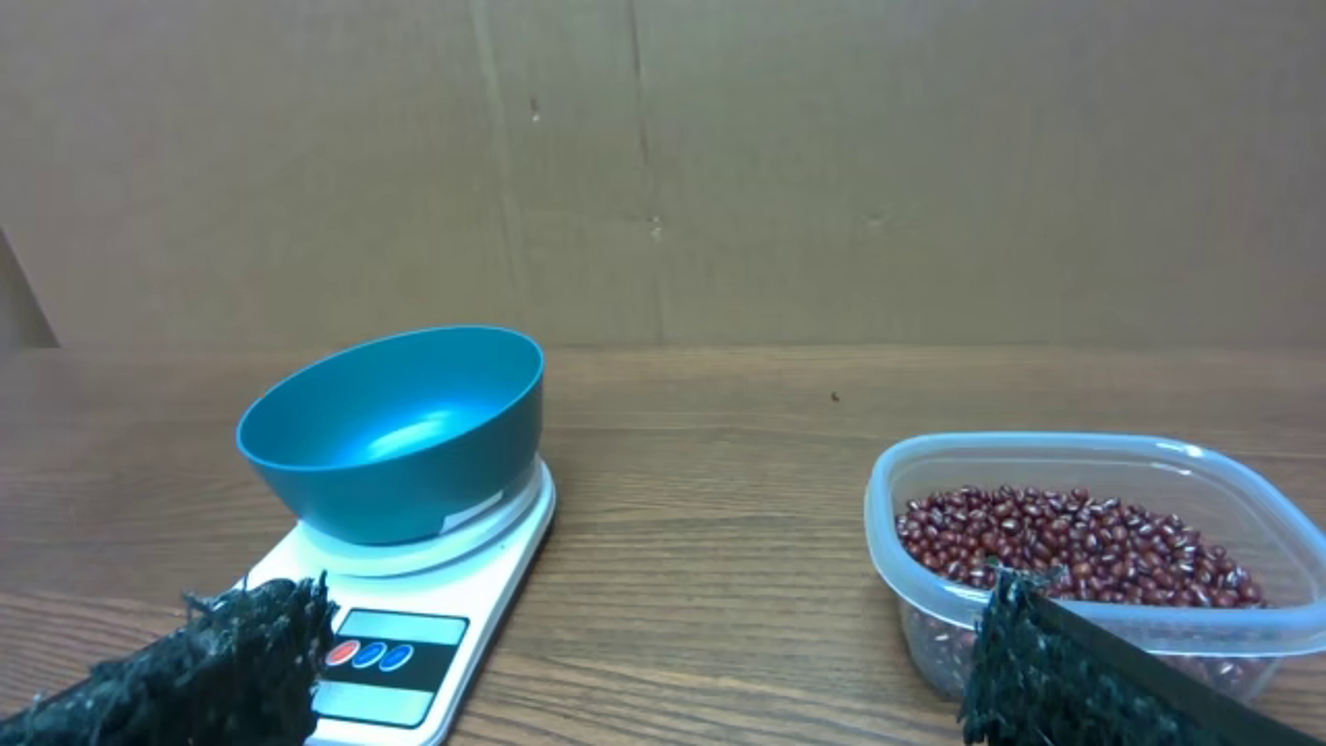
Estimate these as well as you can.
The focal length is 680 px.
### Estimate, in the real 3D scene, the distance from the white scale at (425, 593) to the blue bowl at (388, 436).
Around 0.137 m.

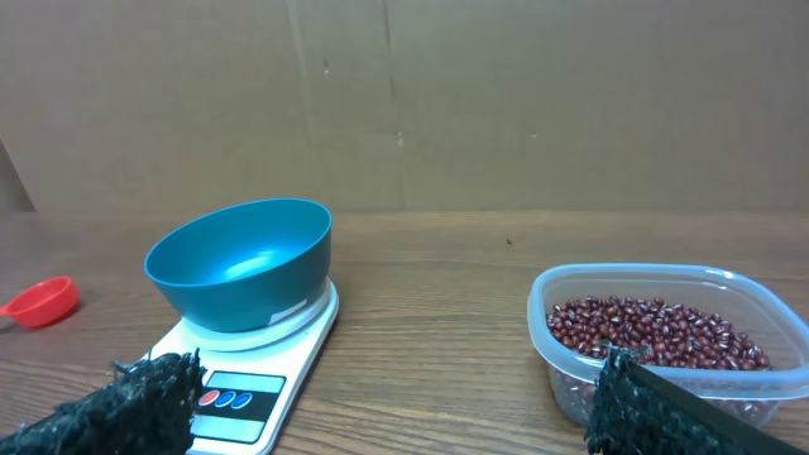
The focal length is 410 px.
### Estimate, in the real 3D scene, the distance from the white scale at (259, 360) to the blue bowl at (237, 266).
Around 0.135 m.

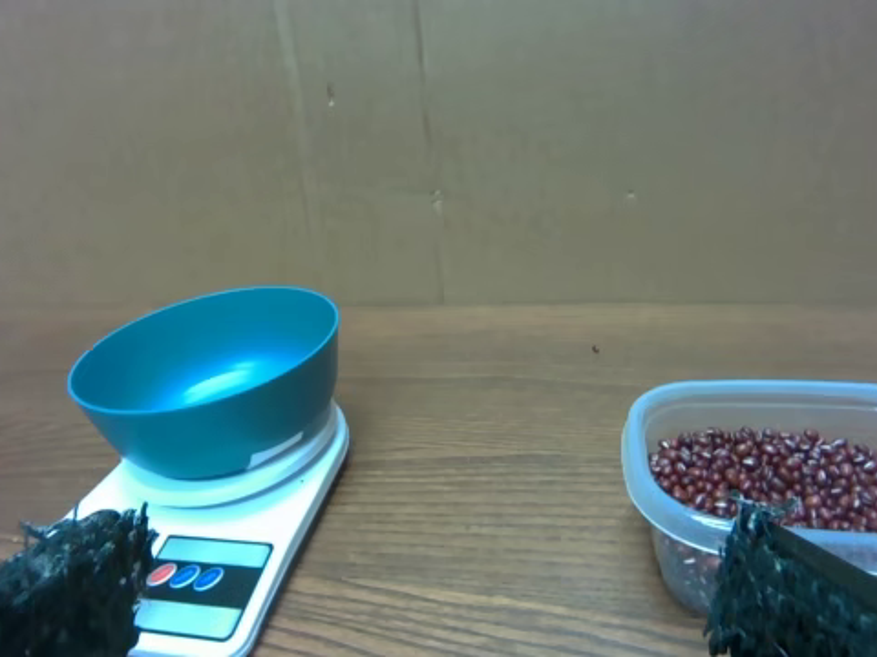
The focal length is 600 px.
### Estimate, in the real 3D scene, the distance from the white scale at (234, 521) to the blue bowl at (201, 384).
Around 0.135 m.

